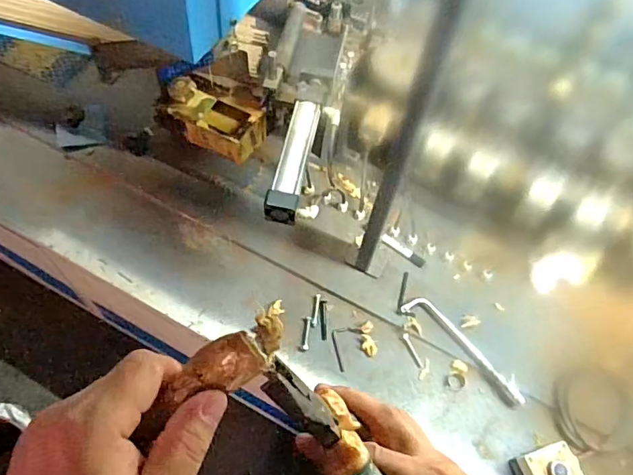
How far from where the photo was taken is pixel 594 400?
2.910ft

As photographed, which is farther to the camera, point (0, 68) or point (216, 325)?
point (0, 68)

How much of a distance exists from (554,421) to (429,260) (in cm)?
35.8

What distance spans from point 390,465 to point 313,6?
0.903 metres

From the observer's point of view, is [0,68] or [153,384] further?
[0,68]

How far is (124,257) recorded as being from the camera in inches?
38.44

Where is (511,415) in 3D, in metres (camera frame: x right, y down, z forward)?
(0.340, 0.310, 0.870)

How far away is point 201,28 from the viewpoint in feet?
2.078

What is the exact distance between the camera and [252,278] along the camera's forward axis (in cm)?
99.7

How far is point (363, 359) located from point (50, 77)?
0.956 metres

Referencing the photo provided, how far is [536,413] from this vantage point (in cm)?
87.6

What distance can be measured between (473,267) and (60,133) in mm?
932

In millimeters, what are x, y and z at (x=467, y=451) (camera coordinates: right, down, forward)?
(258, 365, 845)

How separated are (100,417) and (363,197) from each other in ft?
2.759

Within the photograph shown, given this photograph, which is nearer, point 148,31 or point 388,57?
point 148,31

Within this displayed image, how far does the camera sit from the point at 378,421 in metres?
0.341

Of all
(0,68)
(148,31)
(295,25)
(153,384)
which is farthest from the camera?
(0,68)

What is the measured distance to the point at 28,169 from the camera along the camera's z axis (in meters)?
1.078

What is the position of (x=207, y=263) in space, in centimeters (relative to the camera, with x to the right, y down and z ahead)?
(-22.2, 5.4, 99.5)

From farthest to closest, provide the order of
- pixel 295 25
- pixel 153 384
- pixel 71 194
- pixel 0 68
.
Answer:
1. pixel 0 68
2. pixel 71 194
3. pixel 295 25
4. pixel 153 384

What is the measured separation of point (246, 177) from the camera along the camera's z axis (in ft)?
3.496

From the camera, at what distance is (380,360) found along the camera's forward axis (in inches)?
35.69

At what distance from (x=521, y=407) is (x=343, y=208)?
49.6 centimetres
